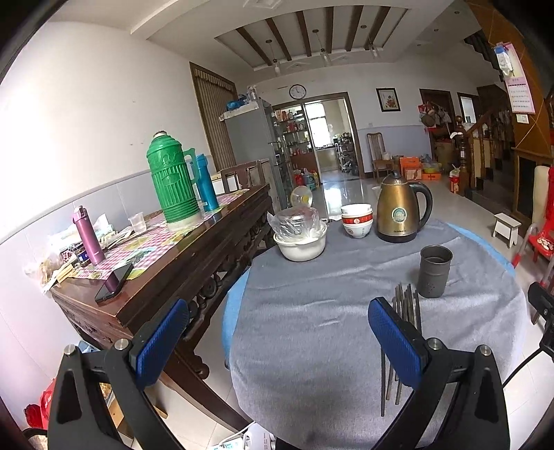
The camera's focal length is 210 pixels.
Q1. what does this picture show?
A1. a gripper's view of a home interior, with kitchen items on a grey-covered table and a dark wooden table off to the left.

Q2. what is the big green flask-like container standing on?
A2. it's on the dark wooden table on the left, on top of a patterned cloth.

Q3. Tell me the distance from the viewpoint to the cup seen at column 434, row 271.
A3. 357 millimetres.

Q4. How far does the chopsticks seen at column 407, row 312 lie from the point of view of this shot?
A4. 375 millimetres.

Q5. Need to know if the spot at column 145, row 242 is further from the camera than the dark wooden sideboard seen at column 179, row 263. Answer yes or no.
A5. Yes.

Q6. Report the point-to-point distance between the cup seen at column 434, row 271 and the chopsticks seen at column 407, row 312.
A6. 106 millimetres.

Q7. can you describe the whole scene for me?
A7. it's a bright room with white walls, a high ceiling with dark beams, and a staircase on the right. a table with a grey cover holds a kettle, some bowls, a dark cup and several thin sticks, and a dark wooden table with bottles and a green container is on the left. dark gripper fingers with blue pads reach in from the bottom of the view.

